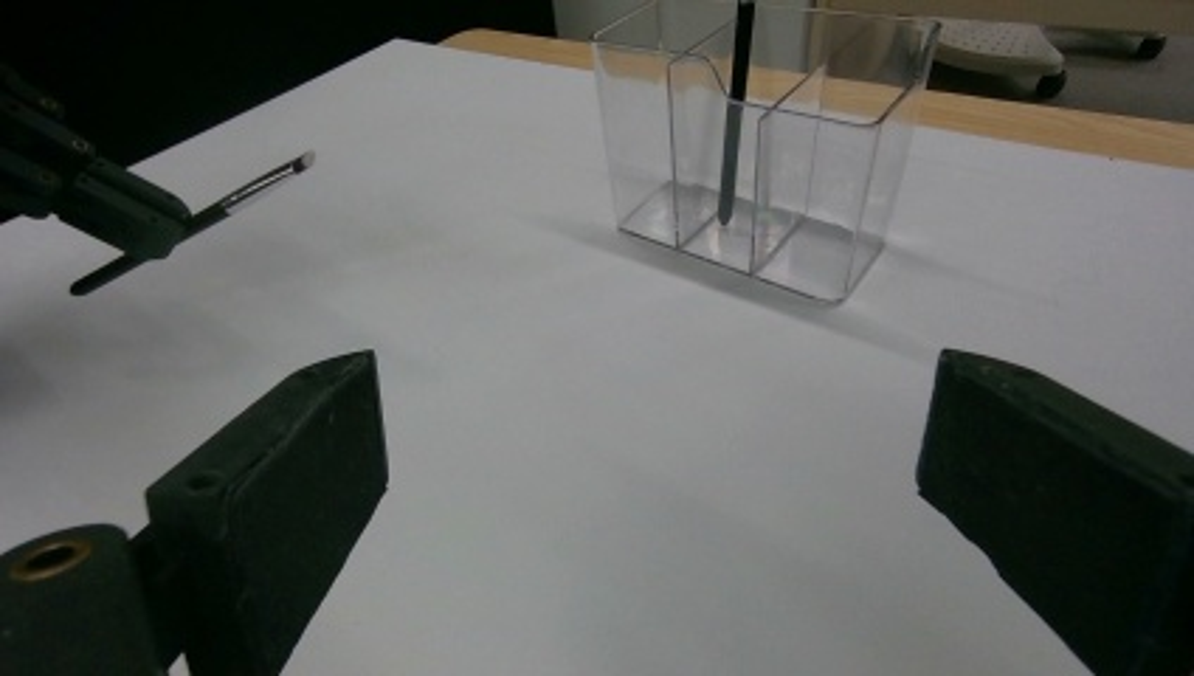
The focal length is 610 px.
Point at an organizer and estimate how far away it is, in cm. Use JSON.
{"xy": [818, 167], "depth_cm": 23.1}
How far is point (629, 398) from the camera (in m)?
0.25
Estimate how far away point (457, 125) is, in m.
0.46
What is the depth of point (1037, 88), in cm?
155.1
